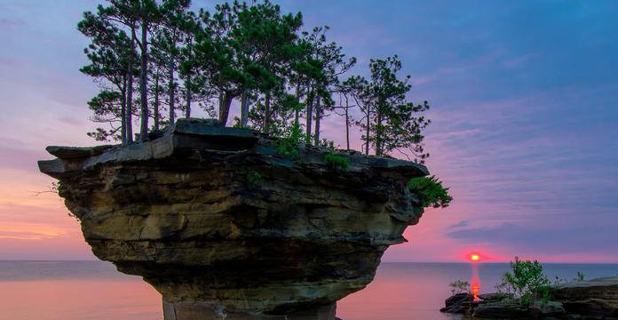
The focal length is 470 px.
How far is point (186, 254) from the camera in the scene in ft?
66.8

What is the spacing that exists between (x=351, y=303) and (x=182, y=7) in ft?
112

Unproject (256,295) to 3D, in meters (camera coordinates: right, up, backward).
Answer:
(-2.20, -6.00, -21.23)

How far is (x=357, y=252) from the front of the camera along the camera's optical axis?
22.0 m

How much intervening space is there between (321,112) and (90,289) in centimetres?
5419

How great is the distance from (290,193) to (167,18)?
37.0 feet

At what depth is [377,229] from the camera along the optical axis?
22.3 m

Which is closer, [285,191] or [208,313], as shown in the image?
[285,191]

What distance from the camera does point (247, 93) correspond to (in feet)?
86.5

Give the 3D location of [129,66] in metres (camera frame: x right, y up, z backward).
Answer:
(-8.82, 4.69, -25.73)

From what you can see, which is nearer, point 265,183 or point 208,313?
point 265,183

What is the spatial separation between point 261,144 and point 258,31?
9555 mm

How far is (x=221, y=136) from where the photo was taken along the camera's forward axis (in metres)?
17.1

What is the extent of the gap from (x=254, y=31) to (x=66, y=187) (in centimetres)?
1143

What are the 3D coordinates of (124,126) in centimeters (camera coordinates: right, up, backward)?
(-907, 164, -2568)

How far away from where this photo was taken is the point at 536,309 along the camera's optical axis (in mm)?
33576

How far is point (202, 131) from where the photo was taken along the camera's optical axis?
55.4 ft

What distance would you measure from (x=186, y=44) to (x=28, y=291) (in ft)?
189

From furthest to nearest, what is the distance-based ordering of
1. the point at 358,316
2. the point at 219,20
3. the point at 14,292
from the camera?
1. the point at 14,292
2. the point at 358,316
3. the point at 219,20

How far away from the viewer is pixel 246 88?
25.1 m

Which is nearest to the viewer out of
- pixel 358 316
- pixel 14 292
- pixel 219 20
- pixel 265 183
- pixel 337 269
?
pixel 265 183

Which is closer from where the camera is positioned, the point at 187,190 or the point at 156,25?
the point at 187,190

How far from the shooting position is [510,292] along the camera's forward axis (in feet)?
135
